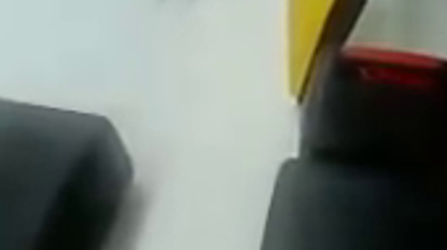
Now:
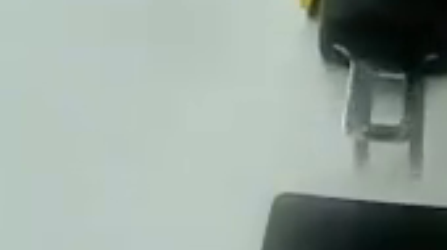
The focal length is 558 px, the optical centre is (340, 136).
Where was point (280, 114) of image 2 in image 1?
[66, 56]
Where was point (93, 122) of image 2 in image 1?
out of view
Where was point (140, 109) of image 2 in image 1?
out of view
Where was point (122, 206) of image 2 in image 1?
out of view
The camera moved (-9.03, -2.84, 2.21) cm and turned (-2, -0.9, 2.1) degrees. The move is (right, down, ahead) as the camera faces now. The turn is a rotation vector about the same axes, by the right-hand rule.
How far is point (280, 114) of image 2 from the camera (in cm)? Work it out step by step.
In image 1: (66, 56)
Lens distortion: too large to triangulate
Depth by eye ≈ 18.6 cm
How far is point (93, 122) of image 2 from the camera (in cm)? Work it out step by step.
In image 1: out of view, so can't triangulate
Depth by eye ≈ 18.4 cm
